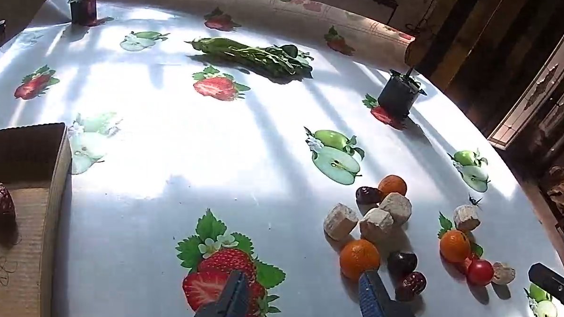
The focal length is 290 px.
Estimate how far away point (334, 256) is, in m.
0.240
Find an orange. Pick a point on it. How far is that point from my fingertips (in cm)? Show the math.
Where the fingertips would meet: at (303, 276), depth ≈ 13.1 cm
Orange: at (359, 257), depth ≈ 21.8 cm
Ahead = object depth - fingertip depth = 21.8 - 13.1 = 8.7 cm
Right of the fingertips ≈ 4.2 cm
Down from the fingertips ≈ 0.8 cm
Total distance = sqrt(ahead^2 + right^2 + down^2) = sqrt(8.7^2 + 4.2^2 + 0.8^2) = 9.7 cm
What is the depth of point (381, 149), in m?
0.373
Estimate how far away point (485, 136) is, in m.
2.341
